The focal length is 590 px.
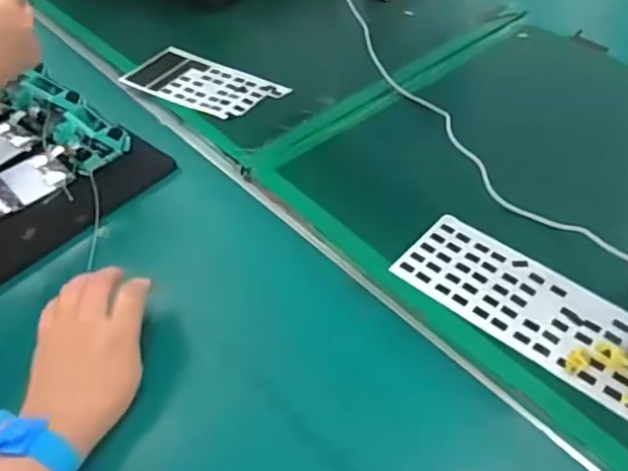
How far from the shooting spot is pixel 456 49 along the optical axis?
29.73 inches

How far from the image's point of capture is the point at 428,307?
50.1cm

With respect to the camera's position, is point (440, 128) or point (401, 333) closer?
point (401, 333)

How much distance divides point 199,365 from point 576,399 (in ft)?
1.005

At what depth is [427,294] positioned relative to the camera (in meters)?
0.508

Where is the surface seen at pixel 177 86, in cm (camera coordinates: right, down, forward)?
(-16.3, -18.3, 75.2)

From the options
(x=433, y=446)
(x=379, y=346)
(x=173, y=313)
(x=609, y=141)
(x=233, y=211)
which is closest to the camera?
(x=433, y=446)

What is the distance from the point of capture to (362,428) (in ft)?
1.529

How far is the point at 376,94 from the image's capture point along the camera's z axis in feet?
2.296

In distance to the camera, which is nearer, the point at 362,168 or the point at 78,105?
the point at 362,168

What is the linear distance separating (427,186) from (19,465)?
41.1 cm

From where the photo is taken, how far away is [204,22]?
0.965 metres

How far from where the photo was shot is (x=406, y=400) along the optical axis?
468mm

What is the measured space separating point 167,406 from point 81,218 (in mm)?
243

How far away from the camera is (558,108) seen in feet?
2.332

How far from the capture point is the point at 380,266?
1.780ft

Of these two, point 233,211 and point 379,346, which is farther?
point 233,211

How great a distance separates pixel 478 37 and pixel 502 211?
0.312m

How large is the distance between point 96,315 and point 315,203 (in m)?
0.236

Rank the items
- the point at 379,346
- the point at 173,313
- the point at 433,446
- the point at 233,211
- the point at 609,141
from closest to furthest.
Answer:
the point at 433,446
the point at 379,346
the point at 173,313
the point at 233,211
the point at 609,141

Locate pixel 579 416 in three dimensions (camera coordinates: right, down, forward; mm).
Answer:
(200, 137, 419)

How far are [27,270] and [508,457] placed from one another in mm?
471

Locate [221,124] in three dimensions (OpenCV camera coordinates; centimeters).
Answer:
(-10.2, -12.8, 69.3)
